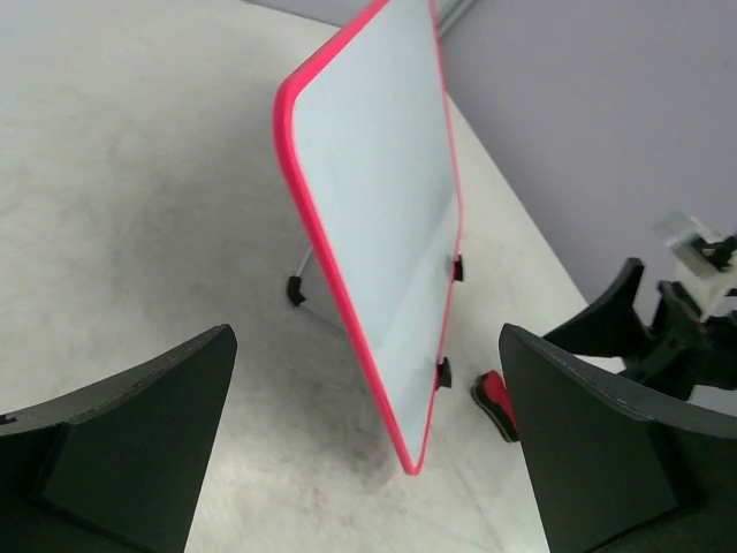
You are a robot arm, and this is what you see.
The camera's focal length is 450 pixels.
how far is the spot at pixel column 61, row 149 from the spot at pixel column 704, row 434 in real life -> 36.9 cm.
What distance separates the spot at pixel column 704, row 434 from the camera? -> 6.1 cm.
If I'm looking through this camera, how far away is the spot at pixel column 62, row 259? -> 27.1 cm.
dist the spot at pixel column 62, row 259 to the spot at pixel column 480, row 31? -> 80.7 cm.
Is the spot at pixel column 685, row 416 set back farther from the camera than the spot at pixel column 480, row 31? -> No.
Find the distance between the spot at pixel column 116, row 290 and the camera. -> 28.2 cm.
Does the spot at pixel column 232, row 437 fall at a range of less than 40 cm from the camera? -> Yes.
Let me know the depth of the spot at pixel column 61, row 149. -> 30.3 cm.
